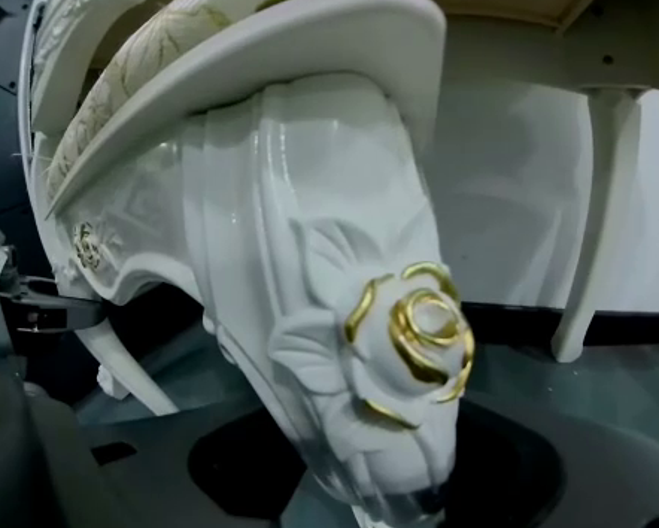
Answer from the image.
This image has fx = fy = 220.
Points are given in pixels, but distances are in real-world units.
distance point 531,396 to point 474,224:
359 millimetres
point 486,355 depth value:
400 millimetres
point 440,133 depth from viewpoint:
356 millimetres
range to point 531,214:
325 millimetres
depth of point 576,221:
282 millimetres
point 486,355 ↔ point 440,133 distance:
478 millimetres
point 561,206 depth from viewpoint:
291 millimetres
point 531,396 z-depth:
276 millimetres
